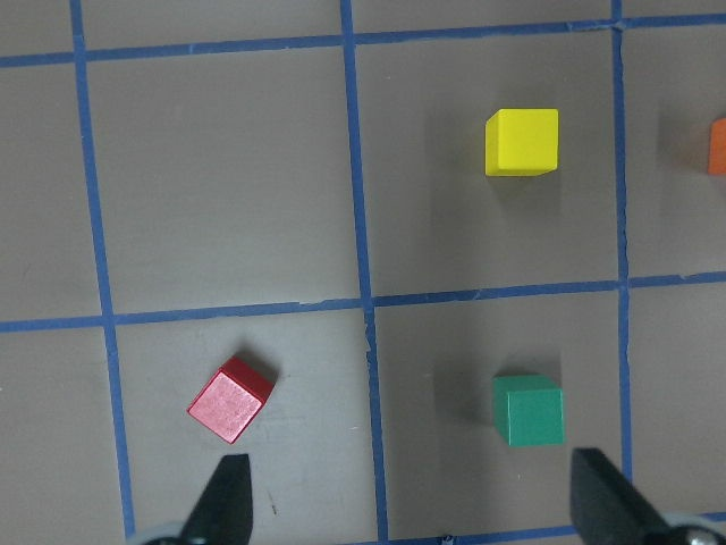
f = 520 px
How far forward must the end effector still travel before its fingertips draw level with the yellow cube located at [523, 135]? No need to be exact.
301mm

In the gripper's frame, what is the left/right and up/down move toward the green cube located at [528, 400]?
right: 131mm, down: 87mm

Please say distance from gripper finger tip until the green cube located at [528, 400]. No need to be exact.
338mm

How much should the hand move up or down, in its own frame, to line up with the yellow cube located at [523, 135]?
up: 144mm

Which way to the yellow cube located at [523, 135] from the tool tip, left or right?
right

